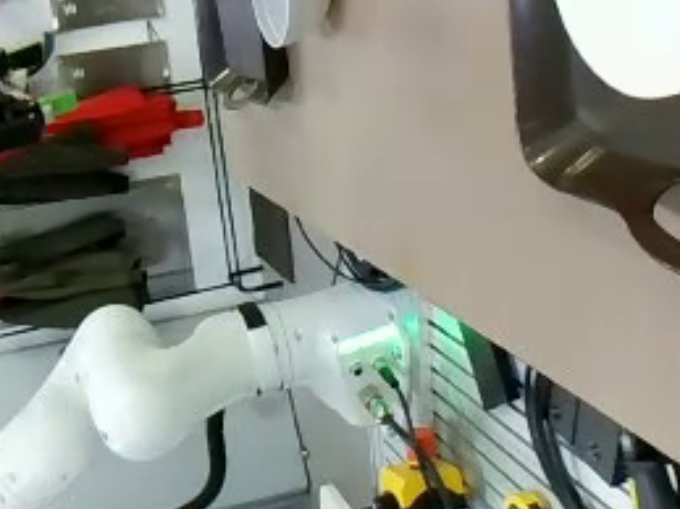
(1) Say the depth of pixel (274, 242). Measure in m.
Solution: 4.688 m
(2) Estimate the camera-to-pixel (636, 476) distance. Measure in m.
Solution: 0.667 m
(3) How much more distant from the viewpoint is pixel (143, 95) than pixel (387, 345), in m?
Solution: 3.007 m
